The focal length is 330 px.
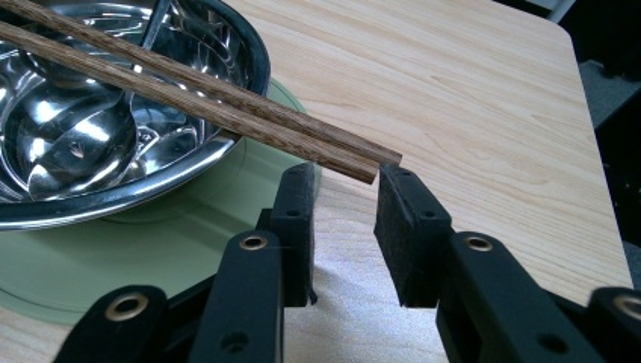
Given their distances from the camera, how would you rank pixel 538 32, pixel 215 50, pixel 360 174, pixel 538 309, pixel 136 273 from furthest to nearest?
pixel 538 32 → pixel 215 50 → pixel 136 273 → pixel 360 174 → pixel 538 309

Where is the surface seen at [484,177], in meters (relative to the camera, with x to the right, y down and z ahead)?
(0.096, -0.003, 0.190)

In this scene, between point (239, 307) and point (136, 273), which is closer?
point (239, 307)

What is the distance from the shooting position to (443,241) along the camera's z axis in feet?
0.251

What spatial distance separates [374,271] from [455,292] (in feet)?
0.251

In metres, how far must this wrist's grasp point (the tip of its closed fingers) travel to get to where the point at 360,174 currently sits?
0.016

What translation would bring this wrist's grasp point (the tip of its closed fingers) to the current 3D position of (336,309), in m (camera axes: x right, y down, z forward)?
(-0.002, 0.043, 0.021)

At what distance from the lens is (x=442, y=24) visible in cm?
28.8

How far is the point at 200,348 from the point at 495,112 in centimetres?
23.9

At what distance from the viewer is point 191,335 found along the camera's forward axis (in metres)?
0.061

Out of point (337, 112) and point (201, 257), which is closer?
point (201, 257)

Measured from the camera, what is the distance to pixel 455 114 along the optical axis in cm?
21.9

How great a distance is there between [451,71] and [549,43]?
0.139 meters

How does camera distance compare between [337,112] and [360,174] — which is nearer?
[360,174]

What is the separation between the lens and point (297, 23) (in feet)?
0.817

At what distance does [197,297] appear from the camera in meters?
0.066

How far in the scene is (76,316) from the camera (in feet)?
0.370

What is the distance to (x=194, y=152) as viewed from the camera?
10.5cm

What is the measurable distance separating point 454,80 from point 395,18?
0.083m

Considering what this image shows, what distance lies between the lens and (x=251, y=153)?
0.540 ft

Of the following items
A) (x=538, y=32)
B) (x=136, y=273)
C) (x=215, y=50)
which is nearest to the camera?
(x=136, y=273)

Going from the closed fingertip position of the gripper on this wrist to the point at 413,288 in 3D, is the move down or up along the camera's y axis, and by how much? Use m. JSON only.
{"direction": "down", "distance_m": 0.018}

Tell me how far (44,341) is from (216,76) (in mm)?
121

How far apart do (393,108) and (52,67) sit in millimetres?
180

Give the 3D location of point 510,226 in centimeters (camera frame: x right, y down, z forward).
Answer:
(10.1, 2.3, 17.3)

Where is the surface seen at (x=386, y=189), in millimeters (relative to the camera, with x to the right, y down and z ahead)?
(20, 2, 97)

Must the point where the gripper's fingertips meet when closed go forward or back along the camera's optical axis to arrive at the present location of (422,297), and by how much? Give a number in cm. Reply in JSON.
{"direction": "back", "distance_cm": 3.0}
